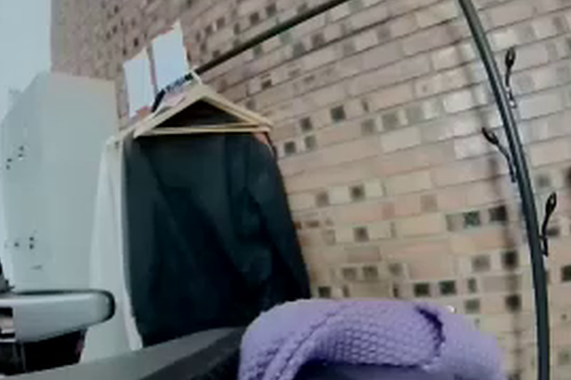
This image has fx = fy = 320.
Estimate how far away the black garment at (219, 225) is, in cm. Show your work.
Physical size ≈ 46.7 cm
Endpoints: (128, 244), (286, 212)
Size in the image = √((286 - 128)² + (244 - 212)²) = 161 px
Depth = focal length · physical size / size in the image = 320 · 46.7 / 161 = 92.8 cm
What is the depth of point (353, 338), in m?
0.09
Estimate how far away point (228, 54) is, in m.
0.94
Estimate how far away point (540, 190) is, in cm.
65.4
